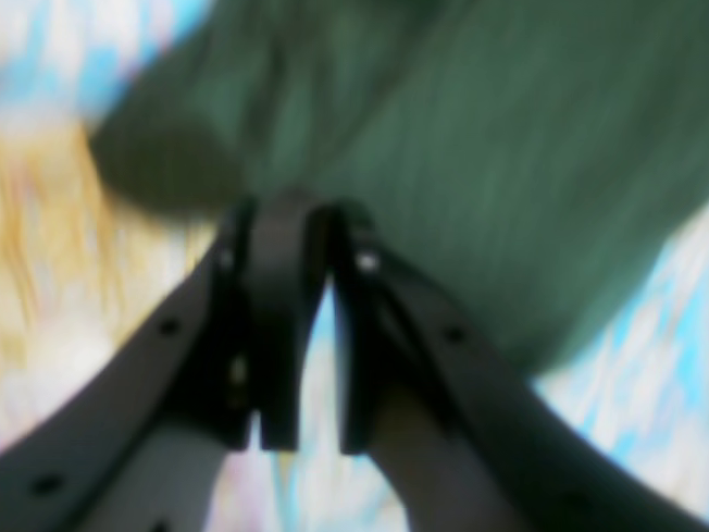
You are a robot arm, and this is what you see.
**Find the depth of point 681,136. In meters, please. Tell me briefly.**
Somewhere near 0.238 metres.

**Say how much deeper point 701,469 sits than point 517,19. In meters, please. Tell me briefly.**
by 0.053 metres

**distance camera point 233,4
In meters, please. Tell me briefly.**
Depth: 0.191 metres.

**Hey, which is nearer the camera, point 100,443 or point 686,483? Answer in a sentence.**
Pretty sure it's point 100,443.

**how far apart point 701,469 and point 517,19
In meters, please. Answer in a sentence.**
I get 0.205 metres.

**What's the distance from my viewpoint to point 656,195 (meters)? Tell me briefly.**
0.239 metres.

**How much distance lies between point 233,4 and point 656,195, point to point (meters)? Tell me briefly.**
Looks like 0.172 metres.

